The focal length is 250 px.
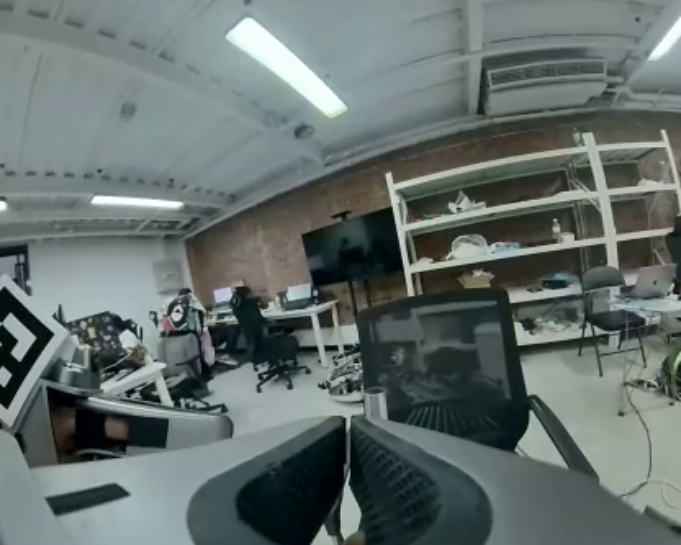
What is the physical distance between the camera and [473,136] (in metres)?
2.788

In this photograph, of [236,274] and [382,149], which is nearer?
[382,149]

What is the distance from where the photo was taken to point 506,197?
263.9 centimetres

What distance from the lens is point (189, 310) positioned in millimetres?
2107

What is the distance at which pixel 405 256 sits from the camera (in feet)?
8.355

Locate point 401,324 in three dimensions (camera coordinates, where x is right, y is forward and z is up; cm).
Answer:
(20.3, 79.1, -17.2)

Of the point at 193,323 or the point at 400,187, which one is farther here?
the point at 400,187

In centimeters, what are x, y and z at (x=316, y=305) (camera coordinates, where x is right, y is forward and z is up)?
(-33.2, 342.1, -45.6)

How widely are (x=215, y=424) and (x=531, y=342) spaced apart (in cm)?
287.0

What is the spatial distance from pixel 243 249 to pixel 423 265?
3.364 m

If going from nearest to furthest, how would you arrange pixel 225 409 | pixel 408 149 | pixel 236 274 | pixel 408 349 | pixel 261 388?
pixel 408 349, pixel 225 409, pixel 261 388, pixel 408 149, pixel 236 274

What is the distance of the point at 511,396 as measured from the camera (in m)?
0.579

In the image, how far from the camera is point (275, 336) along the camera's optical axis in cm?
287.4

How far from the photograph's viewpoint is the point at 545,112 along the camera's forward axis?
2.273 metres

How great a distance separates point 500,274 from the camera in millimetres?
2655

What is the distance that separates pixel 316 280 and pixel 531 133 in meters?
3.427

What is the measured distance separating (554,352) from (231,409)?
11.275 ft

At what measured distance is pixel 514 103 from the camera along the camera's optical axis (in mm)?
2268

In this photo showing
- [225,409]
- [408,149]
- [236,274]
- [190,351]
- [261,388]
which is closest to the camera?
[190,351]

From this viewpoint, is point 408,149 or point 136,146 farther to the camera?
point 408,149

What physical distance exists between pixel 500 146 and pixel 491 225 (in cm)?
103.4

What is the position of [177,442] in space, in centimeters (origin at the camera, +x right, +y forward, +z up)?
(-10.4, 11.8, -10.4)

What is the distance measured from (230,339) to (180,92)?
342.4cm
